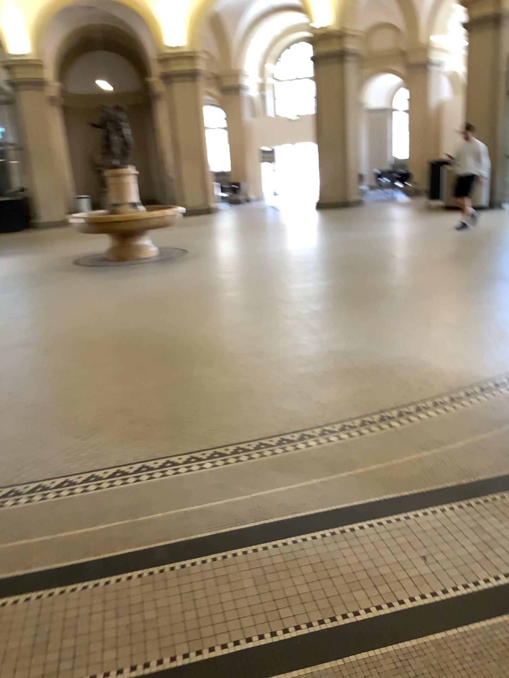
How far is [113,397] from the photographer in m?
3.81

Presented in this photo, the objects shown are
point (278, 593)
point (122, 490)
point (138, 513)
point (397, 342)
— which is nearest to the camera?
point (278, 593)

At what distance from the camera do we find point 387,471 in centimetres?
267

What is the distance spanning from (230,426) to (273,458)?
466mm

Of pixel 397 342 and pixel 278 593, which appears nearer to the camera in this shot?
pixel 278 593

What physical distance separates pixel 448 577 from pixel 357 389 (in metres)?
1.74

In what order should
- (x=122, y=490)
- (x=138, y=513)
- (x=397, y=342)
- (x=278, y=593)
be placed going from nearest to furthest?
1. (x=278, y=593)
2. (x=138, y=513)
3. (x=122, y=490)
4. (x=397, y=342)

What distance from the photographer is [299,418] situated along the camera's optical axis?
3.30 metres

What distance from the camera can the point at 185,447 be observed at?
3.06 metres

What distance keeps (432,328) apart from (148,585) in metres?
3.32

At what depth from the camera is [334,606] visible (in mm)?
1884

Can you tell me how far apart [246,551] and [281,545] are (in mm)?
136

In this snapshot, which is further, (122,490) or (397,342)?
(397,342)

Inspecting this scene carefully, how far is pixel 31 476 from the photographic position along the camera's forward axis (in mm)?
2867

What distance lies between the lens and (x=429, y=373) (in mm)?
3785

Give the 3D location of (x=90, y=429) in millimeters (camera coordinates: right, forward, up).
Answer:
(-983, 3375, -547)

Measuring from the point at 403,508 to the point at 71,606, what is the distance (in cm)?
135

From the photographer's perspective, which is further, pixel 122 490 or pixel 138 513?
pixel 122 490

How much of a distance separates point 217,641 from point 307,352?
2.78 metres

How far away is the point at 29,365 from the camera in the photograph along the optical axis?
14.8 feet

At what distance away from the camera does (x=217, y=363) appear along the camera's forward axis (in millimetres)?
4301

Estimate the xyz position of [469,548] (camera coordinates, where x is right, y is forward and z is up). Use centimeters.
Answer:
(79, 211, -79)

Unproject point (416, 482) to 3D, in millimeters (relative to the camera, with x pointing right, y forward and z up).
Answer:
(726, 2566, -656)
